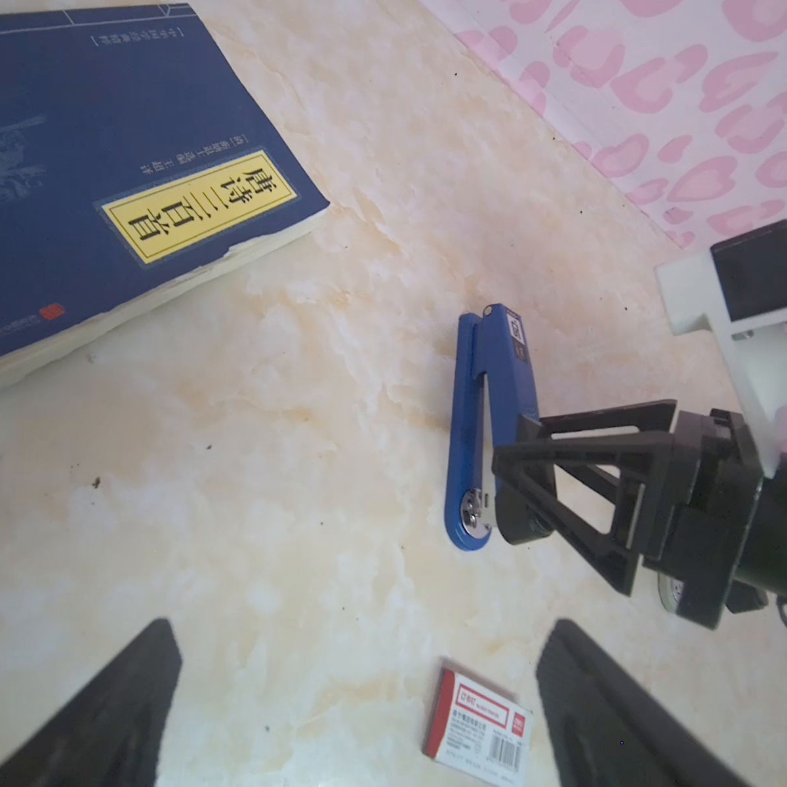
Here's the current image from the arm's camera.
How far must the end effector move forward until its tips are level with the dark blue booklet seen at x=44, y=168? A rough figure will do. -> 6 inches
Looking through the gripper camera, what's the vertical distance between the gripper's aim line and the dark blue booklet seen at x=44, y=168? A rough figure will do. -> Up 3 inches
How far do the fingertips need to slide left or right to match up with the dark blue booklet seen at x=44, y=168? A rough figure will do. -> Left 5 inches
